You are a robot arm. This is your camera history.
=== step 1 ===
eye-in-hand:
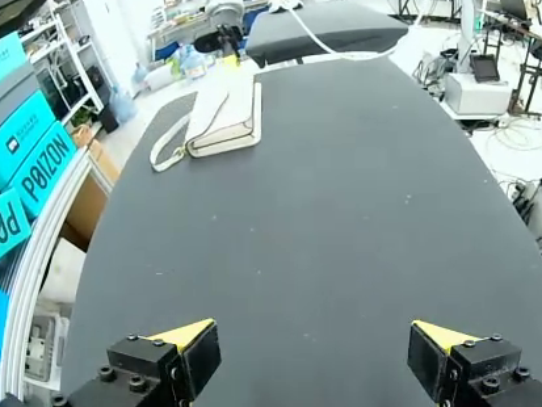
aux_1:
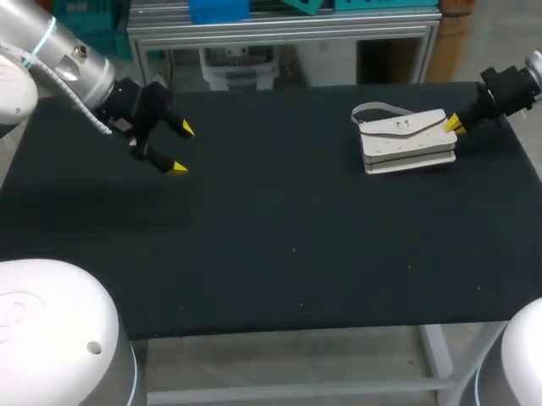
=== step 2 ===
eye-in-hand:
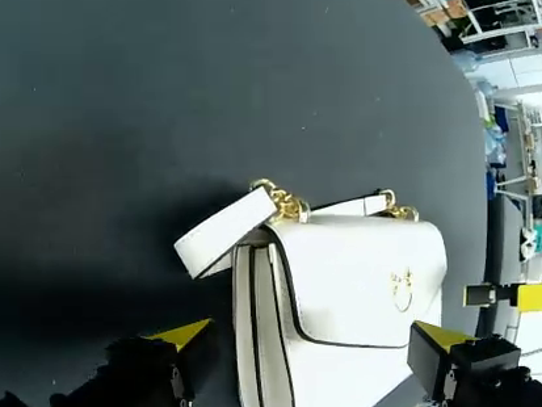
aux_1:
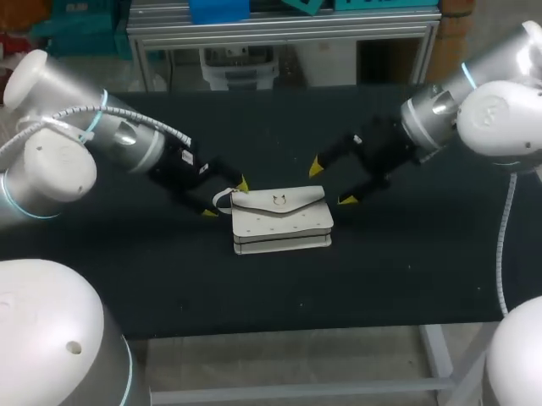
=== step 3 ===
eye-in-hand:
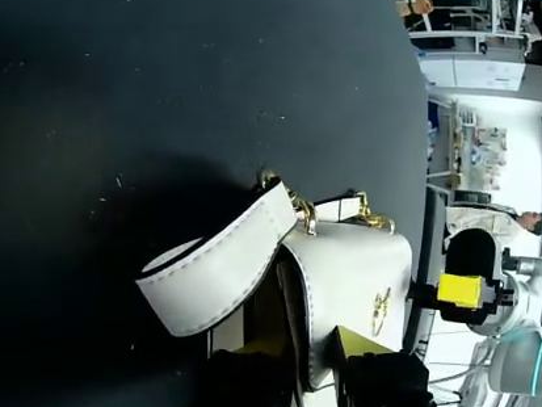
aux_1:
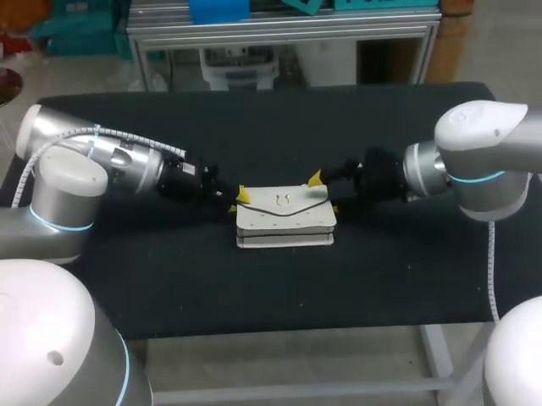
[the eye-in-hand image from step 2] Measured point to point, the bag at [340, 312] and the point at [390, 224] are 94 millimetres apart.
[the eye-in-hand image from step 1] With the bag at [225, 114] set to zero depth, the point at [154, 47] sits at 3437 millimetres.
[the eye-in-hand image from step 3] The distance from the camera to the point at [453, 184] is 3839 millimetres.
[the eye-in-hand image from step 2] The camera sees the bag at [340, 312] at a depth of 131 millimetres.
